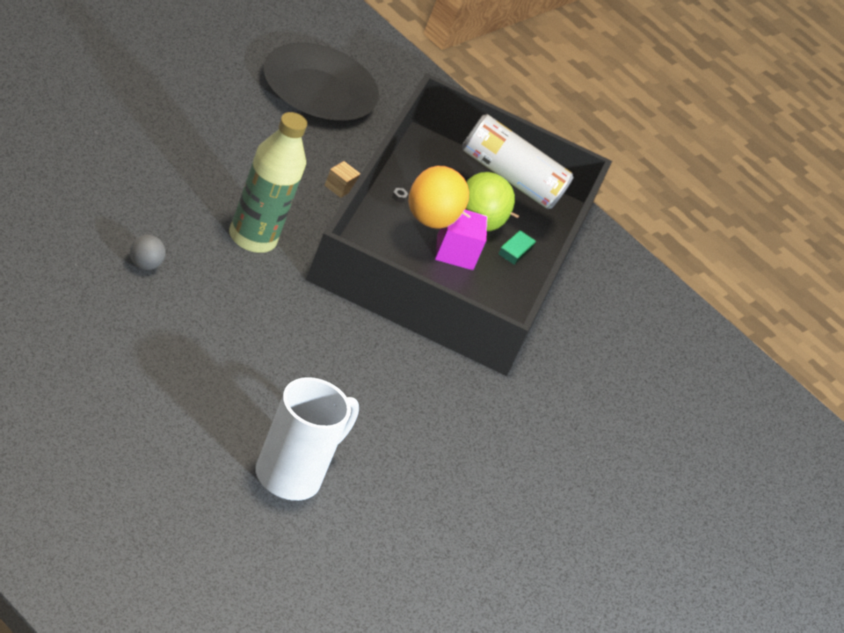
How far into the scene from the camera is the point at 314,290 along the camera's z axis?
9.870 ft

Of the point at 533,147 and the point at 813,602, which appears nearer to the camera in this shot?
the point at 813,602

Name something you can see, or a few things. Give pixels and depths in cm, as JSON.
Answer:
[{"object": "bottle", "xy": [270, 186], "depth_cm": 296.1}, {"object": "plate", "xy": [321, 81], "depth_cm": 330.2}]

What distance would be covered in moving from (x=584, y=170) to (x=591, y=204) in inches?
3.48

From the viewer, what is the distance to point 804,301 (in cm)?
458.9

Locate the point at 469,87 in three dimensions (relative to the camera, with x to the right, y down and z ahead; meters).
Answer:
(0.088, -0.420, 4.747)

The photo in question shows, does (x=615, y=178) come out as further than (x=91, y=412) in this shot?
Yes

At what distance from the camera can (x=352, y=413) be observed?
2769 millimetres

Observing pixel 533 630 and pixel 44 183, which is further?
pixel 44 183

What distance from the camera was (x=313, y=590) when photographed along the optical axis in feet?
8.747

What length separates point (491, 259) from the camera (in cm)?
314.6

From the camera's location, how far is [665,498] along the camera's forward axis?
9.627 ft

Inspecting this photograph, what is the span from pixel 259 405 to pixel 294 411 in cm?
9.4

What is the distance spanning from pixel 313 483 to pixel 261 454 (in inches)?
2.49

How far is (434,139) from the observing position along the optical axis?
3.288m

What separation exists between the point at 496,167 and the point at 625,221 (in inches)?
57.61

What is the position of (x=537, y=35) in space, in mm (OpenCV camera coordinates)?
(221, -536, 4939)

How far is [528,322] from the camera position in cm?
296.7
